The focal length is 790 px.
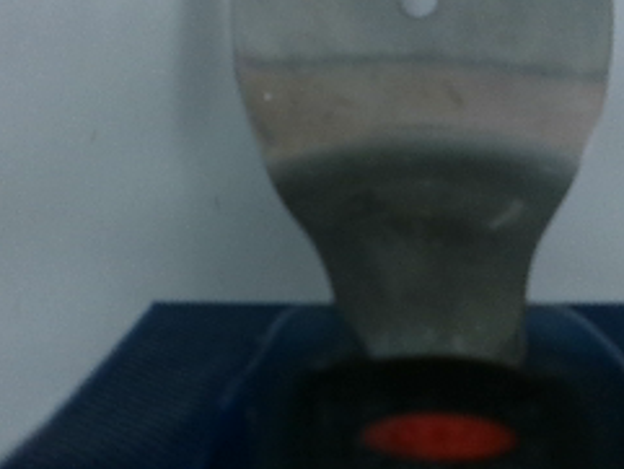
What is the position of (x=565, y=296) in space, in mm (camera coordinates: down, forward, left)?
(10, 128, -41)

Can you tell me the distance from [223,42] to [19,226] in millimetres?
47

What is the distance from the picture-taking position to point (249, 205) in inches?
5.27

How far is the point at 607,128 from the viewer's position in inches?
5.40

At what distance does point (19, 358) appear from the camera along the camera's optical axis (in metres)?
0.127

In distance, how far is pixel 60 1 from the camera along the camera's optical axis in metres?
0.146

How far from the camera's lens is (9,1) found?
14.6cm

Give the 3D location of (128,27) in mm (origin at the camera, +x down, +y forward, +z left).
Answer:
(-37, 144, 33)

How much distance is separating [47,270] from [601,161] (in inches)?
3.73

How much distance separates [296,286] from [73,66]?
0.056m

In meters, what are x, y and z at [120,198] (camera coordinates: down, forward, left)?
(-0.006, 0.135, 0.032)

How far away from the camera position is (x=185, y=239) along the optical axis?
13.2 cm

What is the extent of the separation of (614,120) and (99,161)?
0.295ft

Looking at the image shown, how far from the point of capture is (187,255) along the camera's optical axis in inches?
5.18

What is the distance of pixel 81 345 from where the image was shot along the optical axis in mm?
128

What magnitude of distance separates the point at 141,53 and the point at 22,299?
47 mm

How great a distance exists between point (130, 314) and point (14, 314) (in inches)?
0.72

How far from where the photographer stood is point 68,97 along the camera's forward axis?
140 mm
